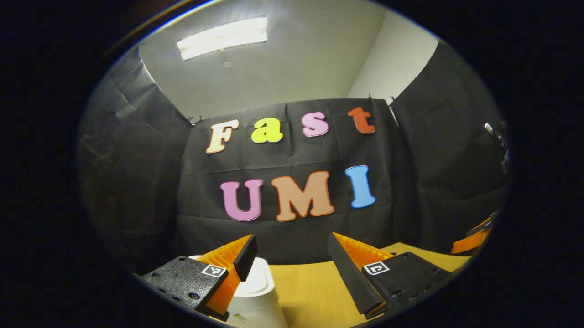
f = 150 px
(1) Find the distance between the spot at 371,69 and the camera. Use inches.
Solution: 50.1 in
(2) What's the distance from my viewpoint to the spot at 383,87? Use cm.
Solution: 119.6 cm
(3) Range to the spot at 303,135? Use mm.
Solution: 973 mm
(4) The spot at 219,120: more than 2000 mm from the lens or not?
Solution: no
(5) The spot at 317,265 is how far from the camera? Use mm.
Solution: 599 mm
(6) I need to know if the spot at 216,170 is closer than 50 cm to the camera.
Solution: no
